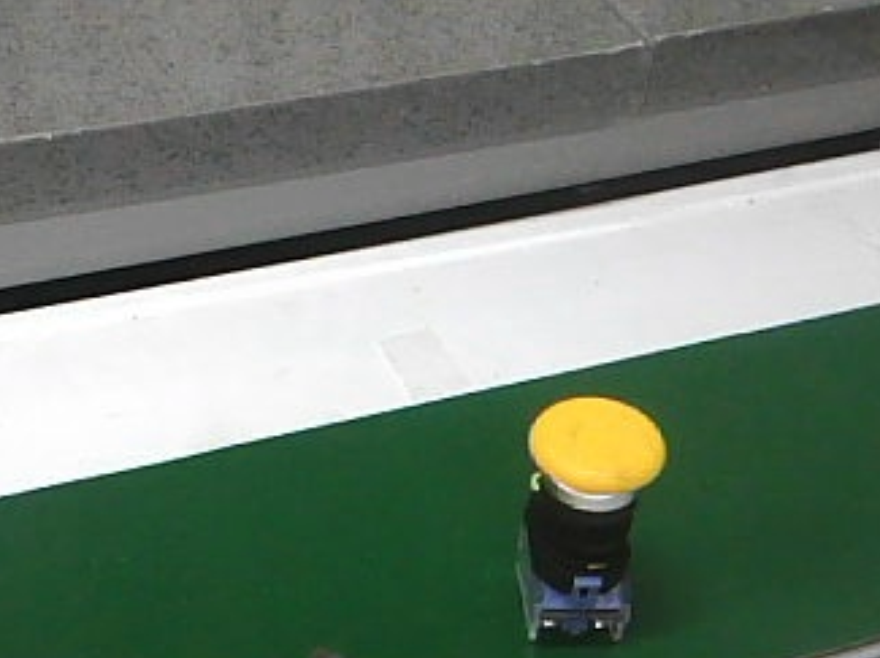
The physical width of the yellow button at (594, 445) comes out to 3.8 centimeters.
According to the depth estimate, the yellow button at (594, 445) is 38.1 centimeters from the camera.
